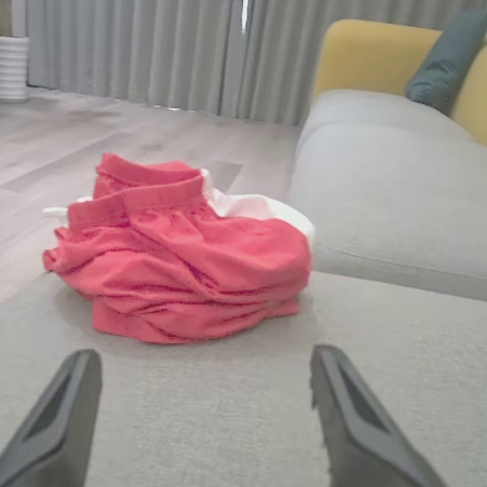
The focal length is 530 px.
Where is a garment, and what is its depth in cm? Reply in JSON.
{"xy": [186, 271], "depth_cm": 35.4}
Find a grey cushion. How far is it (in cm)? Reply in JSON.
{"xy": [435, 217], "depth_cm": 75.8}
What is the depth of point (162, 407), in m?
0.31
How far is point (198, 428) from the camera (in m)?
0.30
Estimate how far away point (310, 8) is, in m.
3.39
